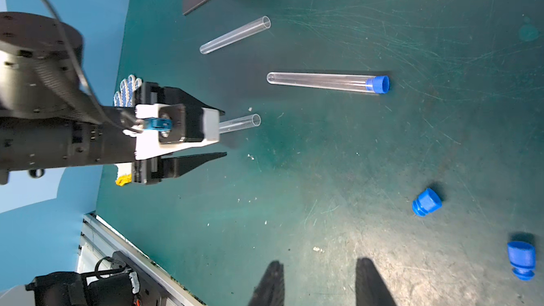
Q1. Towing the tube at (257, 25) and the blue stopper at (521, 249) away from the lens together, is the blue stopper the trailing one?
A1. yes

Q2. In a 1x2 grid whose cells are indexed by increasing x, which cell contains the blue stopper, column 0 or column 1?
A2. column 1

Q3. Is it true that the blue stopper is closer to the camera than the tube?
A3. yes

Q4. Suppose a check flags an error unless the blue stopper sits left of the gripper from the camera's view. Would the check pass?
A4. no

